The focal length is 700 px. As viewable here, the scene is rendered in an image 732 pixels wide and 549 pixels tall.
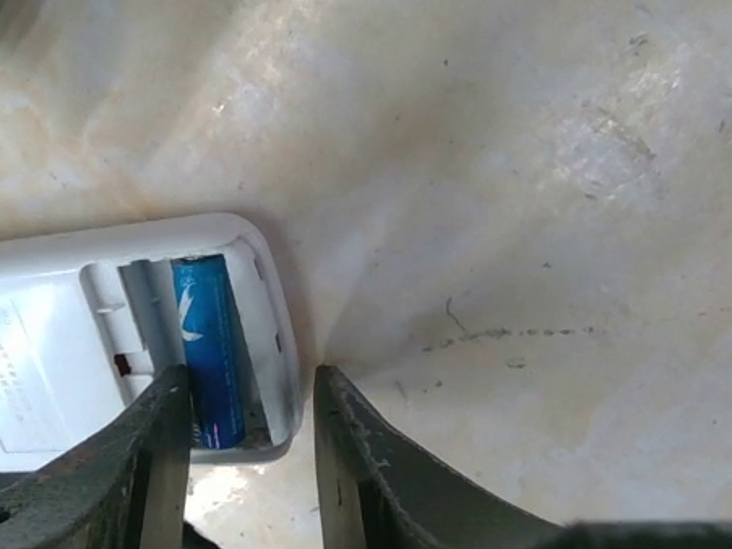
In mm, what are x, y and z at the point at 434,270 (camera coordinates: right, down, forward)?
(13, -1, 138)

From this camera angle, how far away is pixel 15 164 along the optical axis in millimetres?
138

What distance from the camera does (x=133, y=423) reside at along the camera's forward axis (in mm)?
102

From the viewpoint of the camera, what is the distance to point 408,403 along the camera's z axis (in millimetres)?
153

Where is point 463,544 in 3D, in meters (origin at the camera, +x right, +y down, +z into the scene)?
(0.008, 0.024, 0.063)

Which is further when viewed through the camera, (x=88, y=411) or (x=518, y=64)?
(x=88, y=411)

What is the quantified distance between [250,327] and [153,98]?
0.047 m

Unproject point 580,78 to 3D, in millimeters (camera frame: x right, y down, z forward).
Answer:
(34, -32, 120)

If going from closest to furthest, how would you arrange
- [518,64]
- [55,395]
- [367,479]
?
[367,479] < [518,64] < [55,395]

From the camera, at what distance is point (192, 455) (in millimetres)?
148

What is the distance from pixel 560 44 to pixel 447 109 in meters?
0.020

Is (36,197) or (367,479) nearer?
(367,479)

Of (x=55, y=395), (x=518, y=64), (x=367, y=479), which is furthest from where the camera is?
(x=55, y=395)

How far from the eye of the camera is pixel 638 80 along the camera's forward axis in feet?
0.391

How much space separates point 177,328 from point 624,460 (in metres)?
0.096

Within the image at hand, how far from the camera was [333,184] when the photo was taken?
133 millimetres

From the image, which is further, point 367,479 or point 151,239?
point 151,239

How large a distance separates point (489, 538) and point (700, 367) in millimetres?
90

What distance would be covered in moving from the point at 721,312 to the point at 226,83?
0.324ft

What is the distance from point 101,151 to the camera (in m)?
0.135

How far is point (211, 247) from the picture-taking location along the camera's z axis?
12.7 centimetres

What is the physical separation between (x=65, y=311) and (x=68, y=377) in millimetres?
16

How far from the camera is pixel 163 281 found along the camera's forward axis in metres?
0.134
